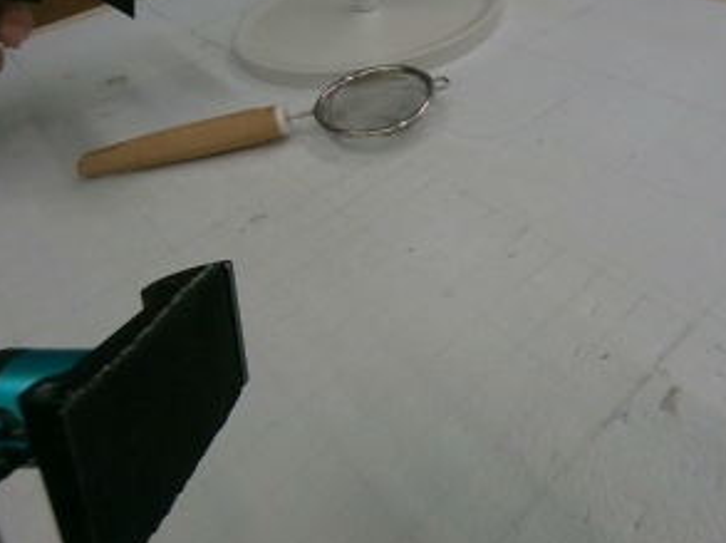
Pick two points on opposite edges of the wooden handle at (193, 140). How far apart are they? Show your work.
Real size ≈ 12.3 cm
Endpoints: (78, 170), (284, 118)
Size in pixels = √((284 − 78)² + (170 − 118)²) = 212 px
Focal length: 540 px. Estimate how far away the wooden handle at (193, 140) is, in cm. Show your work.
Distance from the camera = focal length × real size ÷ size in pixels = 540 × 12.3 ÷ 212 = 31.3 cm
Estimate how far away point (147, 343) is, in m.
0.07
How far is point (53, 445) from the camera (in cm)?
5.4
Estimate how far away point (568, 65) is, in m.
0.33
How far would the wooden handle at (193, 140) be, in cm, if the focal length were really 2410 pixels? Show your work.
Distance from the camera = focal length × real size ÷ size in pixels = 2410 × 12.3 ÷ 212 = 139.8 cm
